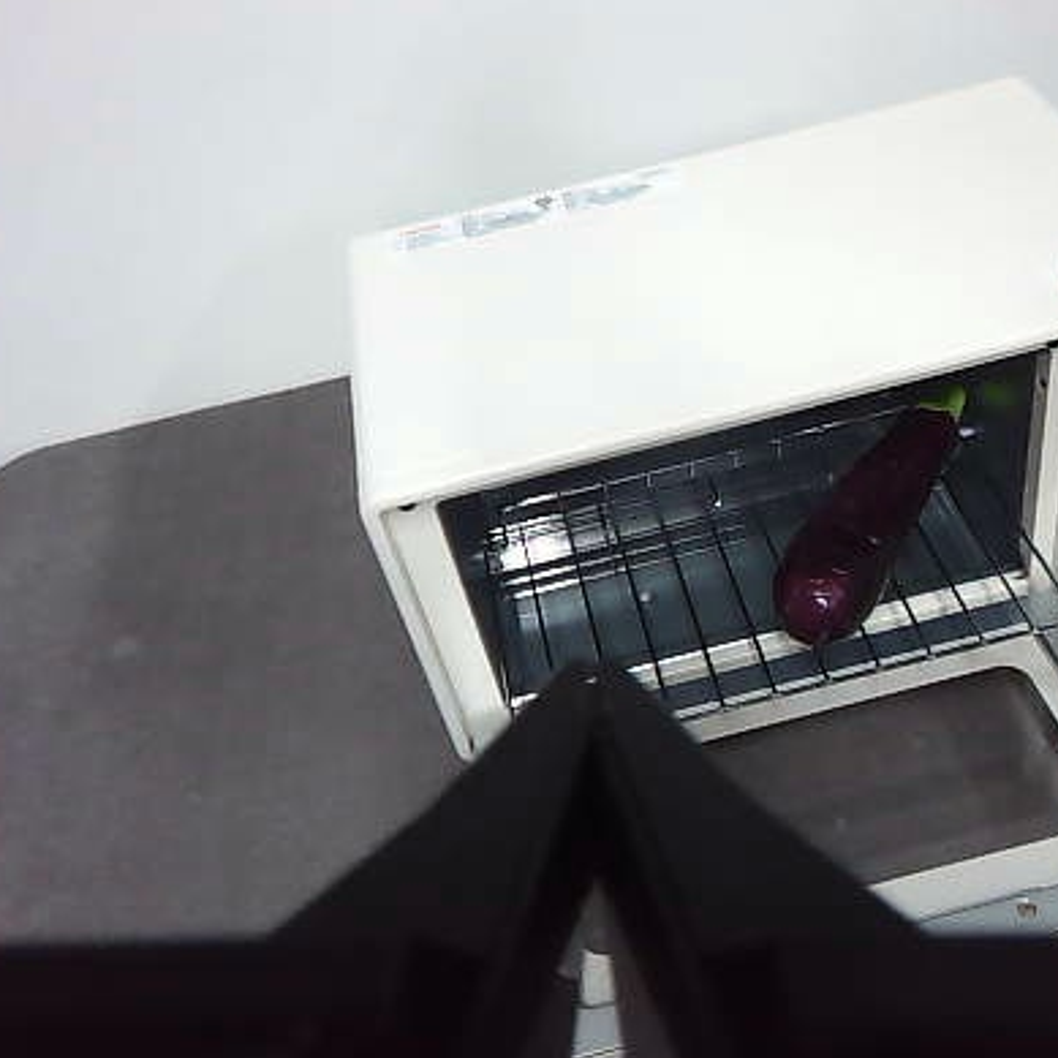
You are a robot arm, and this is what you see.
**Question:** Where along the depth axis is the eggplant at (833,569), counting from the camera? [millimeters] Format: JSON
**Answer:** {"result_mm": 528}

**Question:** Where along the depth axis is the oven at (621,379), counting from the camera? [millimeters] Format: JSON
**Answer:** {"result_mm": 507}

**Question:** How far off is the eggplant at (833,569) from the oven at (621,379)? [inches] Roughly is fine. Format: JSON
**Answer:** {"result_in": 5}

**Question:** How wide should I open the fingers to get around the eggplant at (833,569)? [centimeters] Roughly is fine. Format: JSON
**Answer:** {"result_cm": 4}

